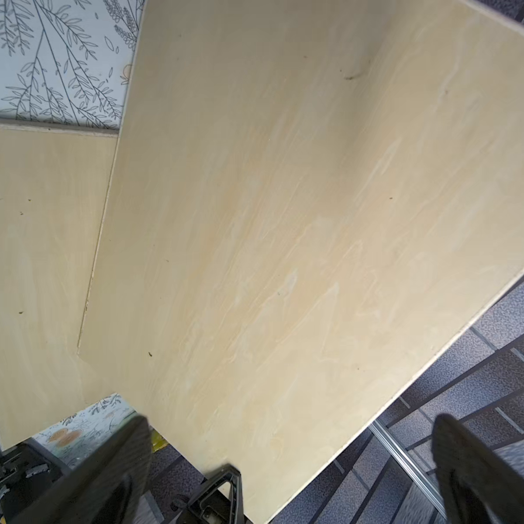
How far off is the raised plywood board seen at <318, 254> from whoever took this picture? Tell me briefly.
Depth: 20.2 cm.
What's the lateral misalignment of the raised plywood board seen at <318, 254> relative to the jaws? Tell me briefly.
Maybe 2.1 cm right.
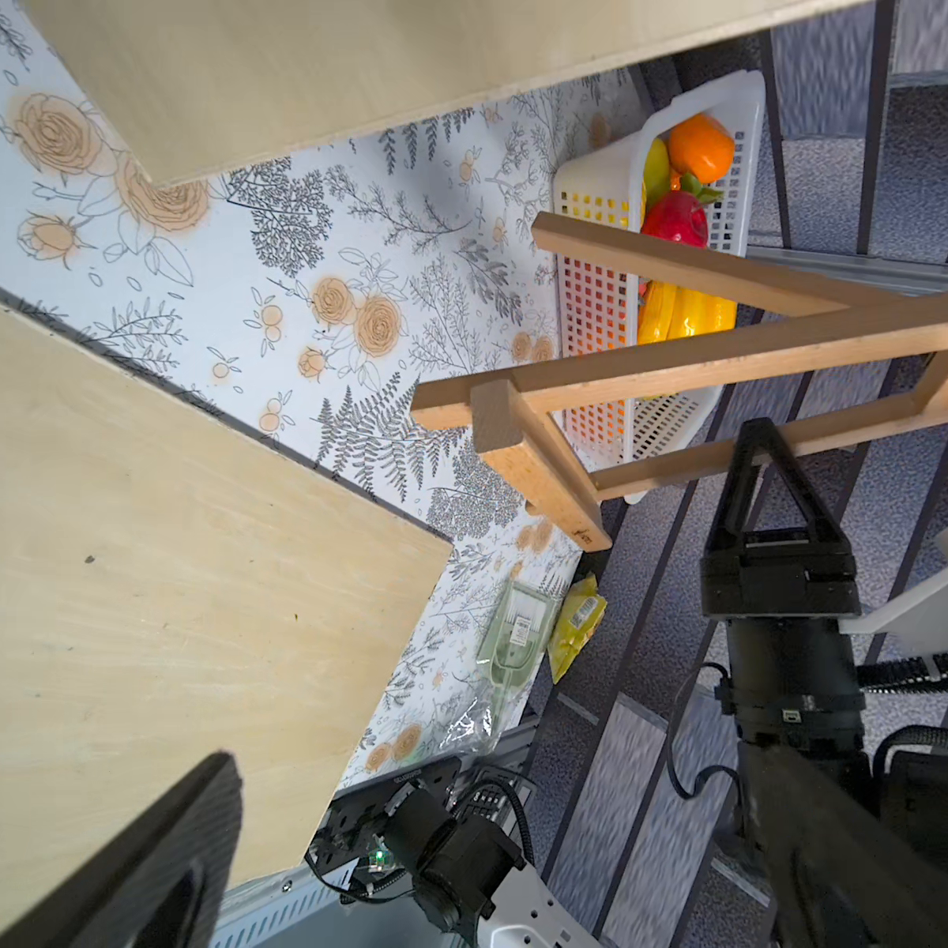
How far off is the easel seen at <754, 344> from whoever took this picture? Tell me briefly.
Depth: 19.0 cm.
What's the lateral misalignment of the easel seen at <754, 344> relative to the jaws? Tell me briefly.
Maybe 9.3 cm right.
